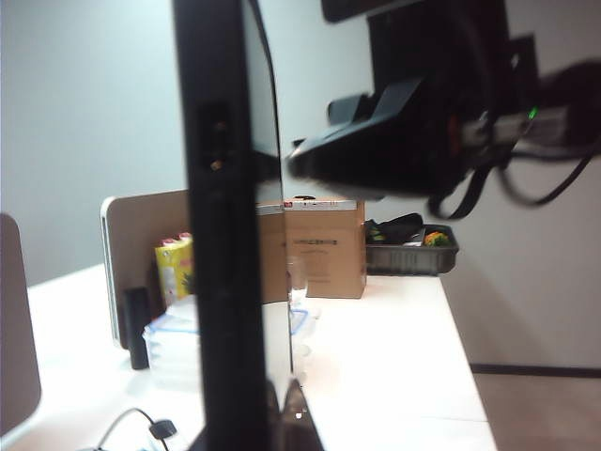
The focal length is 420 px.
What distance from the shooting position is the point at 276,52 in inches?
83.96

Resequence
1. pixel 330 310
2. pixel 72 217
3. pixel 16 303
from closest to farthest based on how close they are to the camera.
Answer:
pixel 16 303 < pixel 330 310 < pixel 72 217

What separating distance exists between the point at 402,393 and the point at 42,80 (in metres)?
2.521

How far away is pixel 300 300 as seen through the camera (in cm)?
95.9

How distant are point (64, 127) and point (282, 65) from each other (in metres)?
1.272

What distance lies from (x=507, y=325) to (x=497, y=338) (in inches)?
3.69

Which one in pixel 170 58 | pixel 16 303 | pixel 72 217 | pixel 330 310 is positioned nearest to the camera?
pixel 16 303

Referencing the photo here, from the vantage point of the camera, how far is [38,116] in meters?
2.391

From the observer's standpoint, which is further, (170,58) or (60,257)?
(60,257)

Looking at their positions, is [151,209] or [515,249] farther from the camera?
[515,249]

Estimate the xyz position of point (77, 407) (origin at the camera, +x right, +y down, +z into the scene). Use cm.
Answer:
(-40.0, 31.3, 74.1)

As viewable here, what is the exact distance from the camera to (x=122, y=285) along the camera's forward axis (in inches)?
34.99

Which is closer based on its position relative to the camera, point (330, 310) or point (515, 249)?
point (330, 310)

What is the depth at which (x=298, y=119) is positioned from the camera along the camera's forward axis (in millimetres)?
2198

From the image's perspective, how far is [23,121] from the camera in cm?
241.2

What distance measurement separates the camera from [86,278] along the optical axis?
1.658m

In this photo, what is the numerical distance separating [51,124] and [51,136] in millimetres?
68

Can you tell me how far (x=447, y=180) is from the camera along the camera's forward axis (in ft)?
0.703

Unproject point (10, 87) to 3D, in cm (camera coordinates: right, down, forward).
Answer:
(-166.5, -77.6, 238.4)

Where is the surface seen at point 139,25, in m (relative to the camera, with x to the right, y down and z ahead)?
(-0.858, -1.020, 2.177)

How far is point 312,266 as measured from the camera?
1290mm

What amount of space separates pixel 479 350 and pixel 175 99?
215.2 cm

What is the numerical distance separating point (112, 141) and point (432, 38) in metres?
2.431
